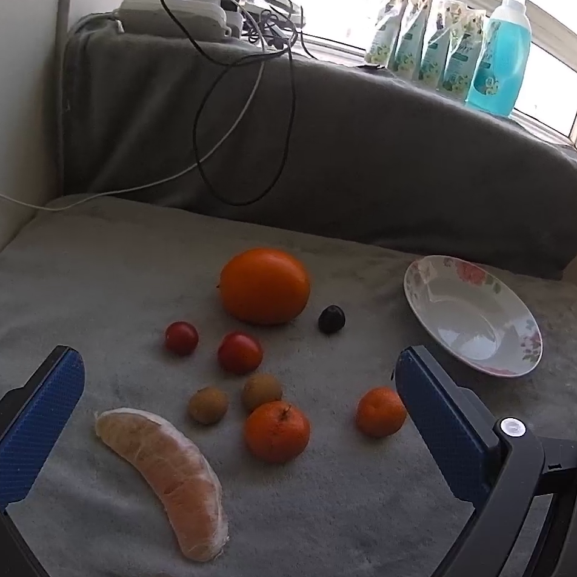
The camera sees the orange located at (265,287) at a depth of 29 centimeters.
The camera sees the white power strip located at (141,14) at a depth of 35 centimeters.
The camera sees the flowered white plate located at (467,309) at a depth of 36 centimeters.
In reality, the orange located at (265,287) is 7 centimeters wide.
